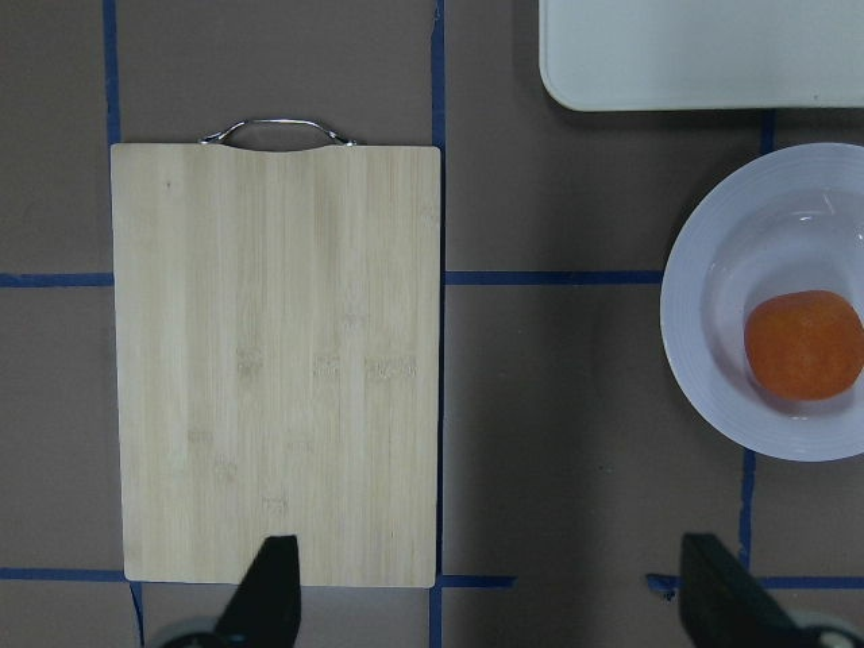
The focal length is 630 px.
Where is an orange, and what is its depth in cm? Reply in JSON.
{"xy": [802, 336], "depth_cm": 40.9}
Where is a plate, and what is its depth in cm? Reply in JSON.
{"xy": [778, 230], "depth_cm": 45.2}
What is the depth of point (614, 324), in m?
0.476
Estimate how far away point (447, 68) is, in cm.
45.9
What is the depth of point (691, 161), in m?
0.462
